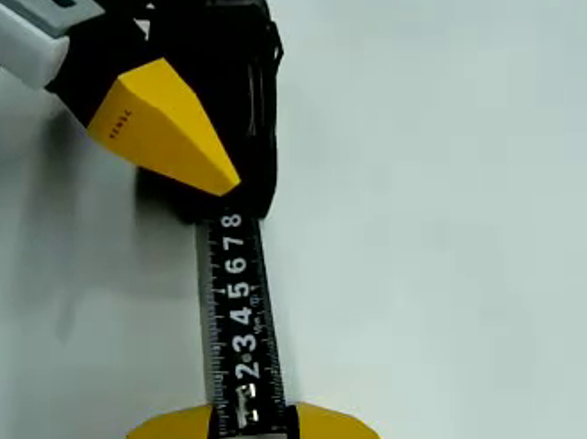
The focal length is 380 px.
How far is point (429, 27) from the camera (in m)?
0.249
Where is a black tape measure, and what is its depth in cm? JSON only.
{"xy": [247, 397], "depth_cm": 10.9}
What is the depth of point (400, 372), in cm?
13.2
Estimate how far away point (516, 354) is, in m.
0.130
